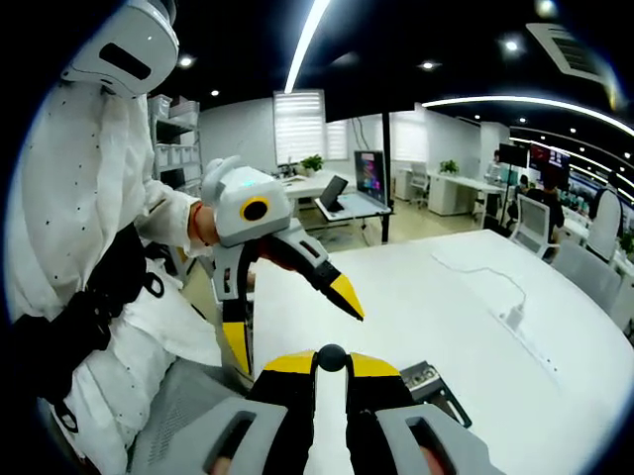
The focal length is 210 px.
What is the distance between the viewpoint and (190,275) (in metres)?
1.960

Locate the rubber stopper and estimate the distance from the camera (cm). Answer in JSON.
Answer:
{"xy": [332, 355], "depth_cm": 11.6}

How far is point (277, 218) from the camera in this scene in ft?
0.633

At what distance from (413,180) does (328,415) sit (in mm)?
4398

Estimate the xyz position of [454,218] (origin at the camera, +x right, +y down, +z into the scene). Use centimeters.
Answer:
(235.3, -62.0, 334.6)

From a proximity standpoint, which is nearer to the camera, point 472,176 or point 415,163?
point 415,163

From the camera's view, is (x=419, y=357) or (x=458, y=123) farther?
(x=458, y=123)

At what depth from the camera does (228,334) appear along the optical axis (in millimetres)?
158

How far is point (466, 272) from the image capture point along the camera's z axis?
0.587 m

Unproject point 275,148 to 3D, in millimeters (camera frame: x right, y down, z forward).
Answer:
(-1058, -2139, 3911)

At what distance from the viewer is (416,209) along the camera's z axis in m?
3.809

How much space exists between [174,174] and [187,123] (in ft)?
2.263

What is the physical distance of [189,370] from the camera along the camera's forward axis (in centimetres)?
20.7

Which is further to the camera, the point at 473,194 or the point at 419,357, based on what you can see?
the point at 473,194

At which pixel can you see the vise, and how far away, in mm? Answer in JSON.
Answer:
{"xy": [432, 381], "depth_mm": 251}

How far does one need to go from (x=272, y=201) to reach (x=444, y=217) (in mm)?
3916

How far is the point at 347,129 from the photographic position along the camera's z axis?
13.374ft

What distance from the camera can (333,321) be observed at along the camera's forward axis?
0.454 metres

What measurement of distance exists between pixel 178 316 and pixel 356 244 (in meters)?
2.337
